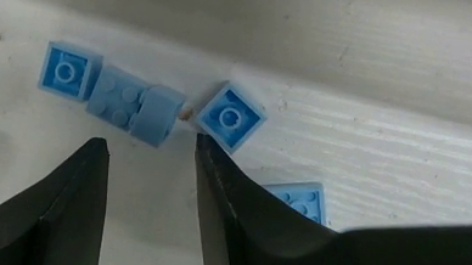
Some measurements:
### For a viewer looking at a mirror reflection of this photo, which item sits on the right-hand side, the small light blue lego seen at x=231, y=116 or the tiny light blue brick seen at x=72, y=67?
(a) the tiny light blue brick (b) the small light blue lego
a

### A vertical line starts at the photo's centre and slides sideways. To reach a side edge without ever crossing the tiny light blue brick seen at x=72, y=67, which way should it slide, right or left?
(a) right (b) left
a

